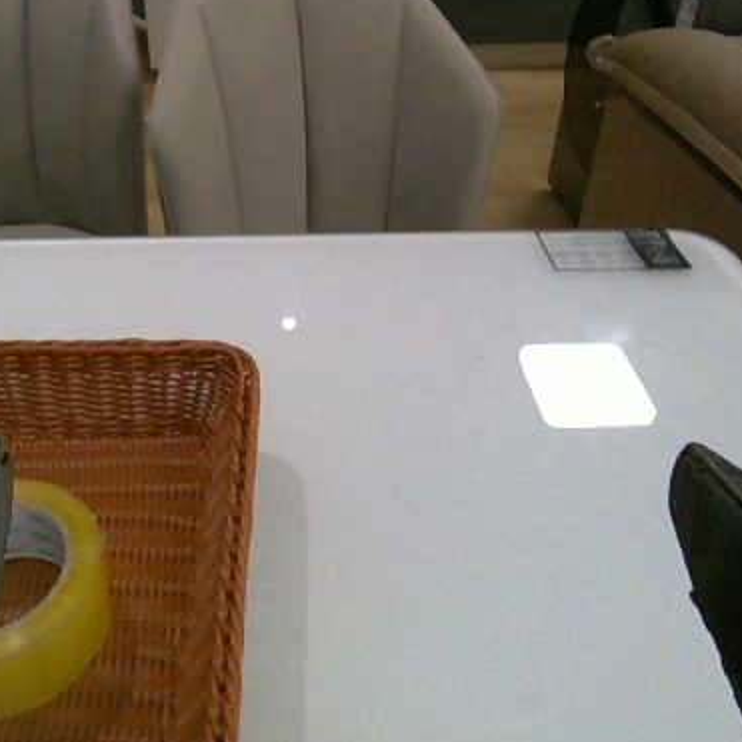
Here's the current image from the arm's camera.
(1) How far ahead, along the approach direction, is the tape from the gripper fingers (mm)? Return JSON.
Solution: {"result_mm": 172}
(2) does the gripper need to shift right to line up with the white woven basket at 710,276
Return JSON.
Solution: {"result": null}
